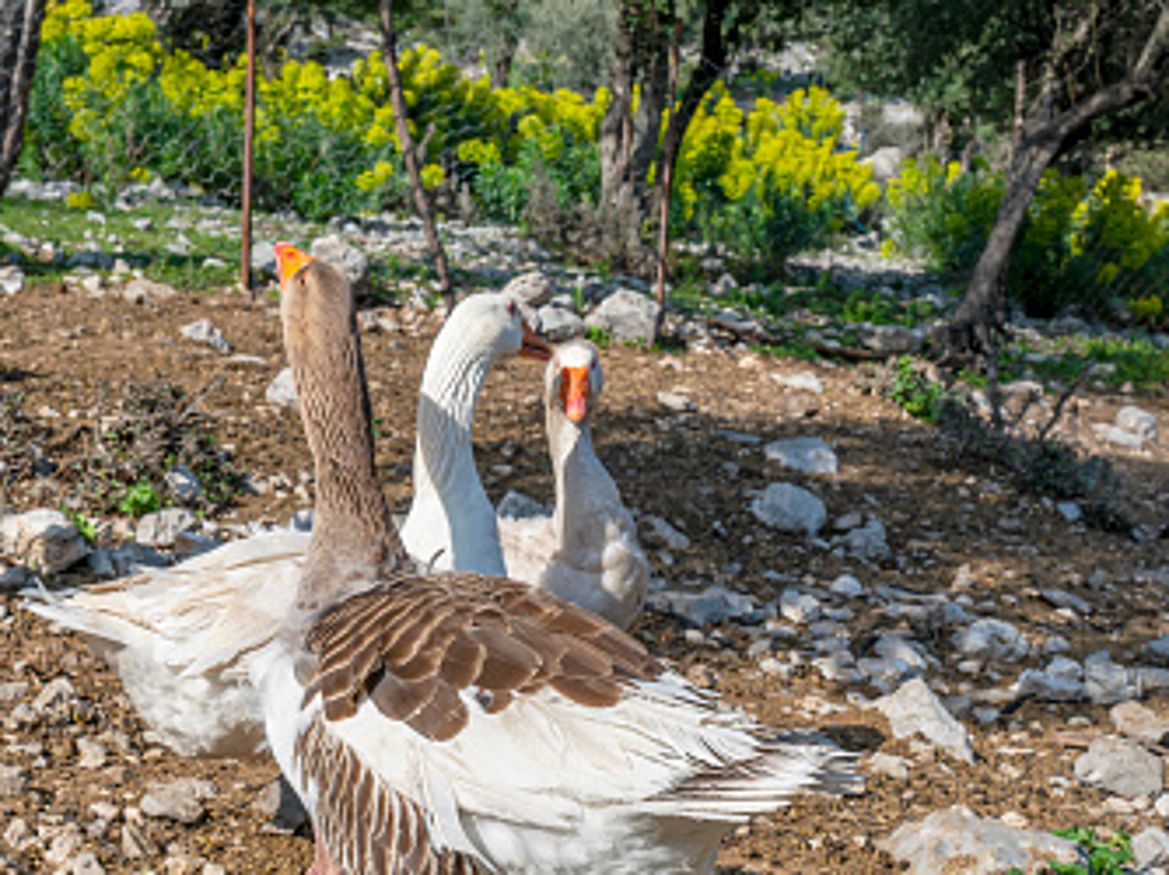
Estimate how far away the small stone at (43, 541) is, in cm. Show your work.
Edge pixels: (0, 543), (88, 544)
Physical size ≈ 34.7 cm
Size in pixels = √((88 - 0)² + (544 - 543)²) = 88 px
Focal length ≈ 1350 px
Distance from the camera = focal length · physical size / size in pixels = 1350 · 34.7 / 88 = 532.3 cm
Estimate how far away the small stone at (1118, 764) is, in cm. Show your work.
Edge pixels: (1078, 757), (1163, 786)
Physical size ≈ 31.4 cm
Size in pixels = √((1163 - 1078)² + (786 - 757)²) = 90 px
Distance from the camera = focal length · physical size / size in pixels = 1350 · 31.4 / 90 = 471.0 cm
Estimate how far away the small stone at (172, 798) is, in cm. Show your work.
Edge pixels: (140, 798), (206, 811)
Physical size ≈ 19.5 cm
Size in pixels = √((206 - 140)² + (811 - 798)²) = 67 px
Distance from the camera = focal length · physical size / size in pixels = 1350 · 19.5 / 67 = 392.9 cm
